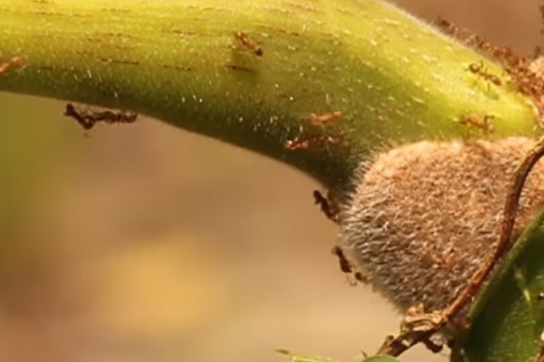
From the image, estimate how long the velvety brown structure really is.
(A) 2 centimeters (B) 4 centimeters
(A) 2 centimeters
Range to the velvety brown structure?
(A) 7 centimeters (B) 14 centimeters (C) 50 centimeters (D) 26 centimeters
(B) 14 centimeters
